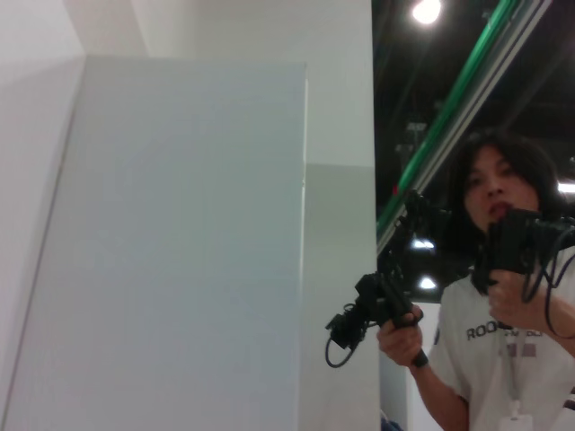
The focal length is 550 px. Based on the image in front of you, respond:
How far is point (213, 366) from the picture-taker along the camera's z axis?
76.1cm

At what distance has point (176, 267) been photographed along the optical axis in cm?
80.8

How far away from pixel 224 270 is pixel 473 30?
3.80m

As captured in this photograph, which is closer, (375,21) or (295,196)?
(295,196)

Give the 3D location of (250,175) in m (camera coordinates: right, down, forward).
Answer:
(-0.051, -0.069, 0.881)

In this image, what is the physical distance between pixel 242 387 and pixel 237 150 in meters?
0.37

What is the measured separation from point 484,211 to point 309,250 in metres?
0.96

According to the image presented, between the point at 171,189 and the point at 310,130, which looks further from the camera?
the point at 310,130

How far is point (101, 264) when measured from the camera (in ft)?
2.63

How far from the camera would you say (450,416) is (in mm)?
1073

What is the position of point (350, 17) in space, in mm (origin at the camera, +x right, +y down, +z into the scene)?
(311, -906, 2482)

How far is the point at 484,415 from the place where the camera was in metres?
1.02

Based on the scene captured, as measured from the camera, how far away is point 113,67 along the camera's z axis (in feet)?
3.08

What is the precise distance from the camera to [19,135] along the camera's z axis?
0.73 meters

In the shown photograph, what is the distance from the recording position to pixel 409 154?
5831 millimetres

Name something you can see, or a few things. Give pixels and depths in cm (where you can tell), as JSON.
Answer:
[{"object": "white wall panel", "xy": [181, 252], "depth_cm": 81.7}, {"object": "person", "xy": [503, 297]}]

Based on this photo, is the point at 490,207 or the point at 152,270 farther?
the point at 490,207

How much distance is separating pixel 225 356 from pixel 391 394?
89.25 inches
